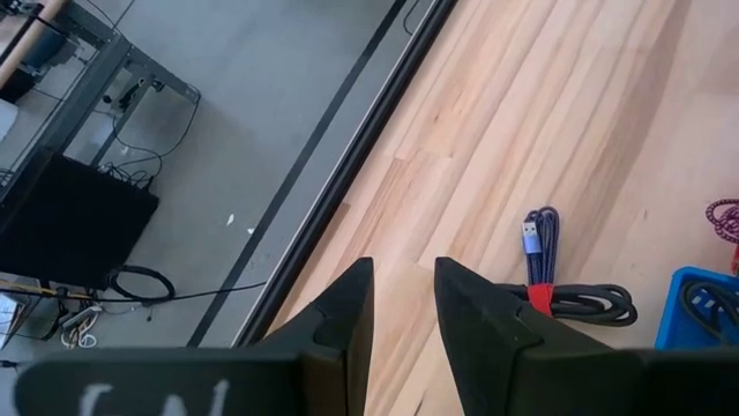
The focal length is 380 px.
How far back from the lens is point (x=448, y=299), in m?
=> 0.090 meters
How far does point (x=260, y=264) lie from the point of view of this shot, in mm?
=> 1673 millimeters
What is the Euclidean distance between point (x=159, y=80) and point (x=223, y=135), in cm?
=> 62.5 centimeters
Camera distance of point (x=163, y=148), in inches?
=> 96.9 inches
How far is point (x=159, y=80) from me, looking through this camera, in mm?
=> 2357 millimeters
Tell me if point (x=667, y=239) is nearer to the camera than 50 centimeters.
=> yep
